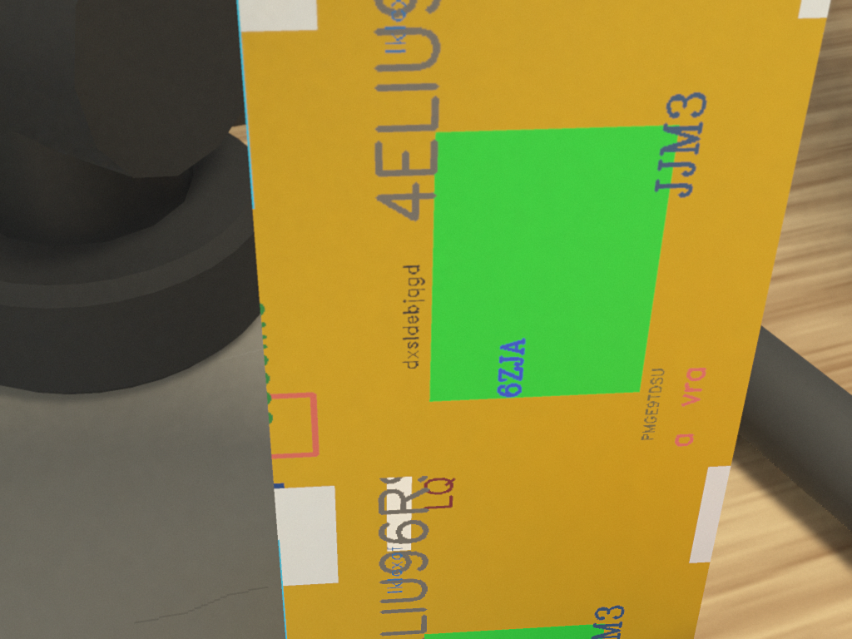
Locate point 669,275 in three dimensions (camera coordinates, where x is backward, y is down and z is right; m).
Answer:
(-0.180, -0.006, 0.033)

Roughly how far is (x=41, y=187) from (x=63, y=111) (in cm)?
4.0

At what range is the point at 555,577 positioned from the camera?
0.708ft

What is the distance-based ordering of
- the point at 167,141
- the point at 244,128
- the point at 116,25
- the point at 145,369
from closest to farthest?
1. the point at 116,25
2. the point at 167,141
3. the point at 145,369
4. the point at 244,128

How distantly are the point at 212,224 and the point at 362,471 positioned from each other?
16.1 cm

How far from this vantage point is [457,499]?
0.666 feet

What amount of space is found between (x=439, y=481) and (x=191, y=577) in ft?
0.377

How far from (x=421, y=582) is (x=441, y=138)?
3.21 inches

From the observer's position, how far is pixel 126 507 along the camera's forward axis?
313mm

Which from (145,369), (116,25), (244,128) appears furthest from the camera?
(244,128)

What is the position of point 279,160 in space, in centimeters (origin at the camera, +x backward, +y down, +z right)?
(-16.4, -2.0, -1.8)

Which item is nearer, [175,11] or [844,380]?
[175,11]

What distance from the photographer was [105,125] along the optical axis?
295 millimetres

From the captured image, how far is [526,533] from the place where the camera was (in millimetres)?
209

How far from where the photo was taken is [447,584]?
8.45 inches

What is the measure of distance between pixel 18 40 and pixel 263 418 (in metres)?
0.110

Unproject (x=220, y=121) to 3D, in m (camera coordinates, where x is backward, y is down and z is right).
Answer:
(-0.334, -0.050, -0.051)

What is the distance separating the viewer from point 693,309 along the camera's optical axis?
0.184 m

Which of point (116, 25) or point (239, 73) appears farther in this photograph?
point (239, 73)

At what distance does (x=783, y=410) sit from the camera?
314mm

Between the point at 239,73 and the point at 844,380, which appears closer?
the point at 239,73

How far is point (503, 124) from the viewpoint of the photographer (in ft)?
0.537

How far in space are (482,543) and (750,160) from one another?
0.076 meters
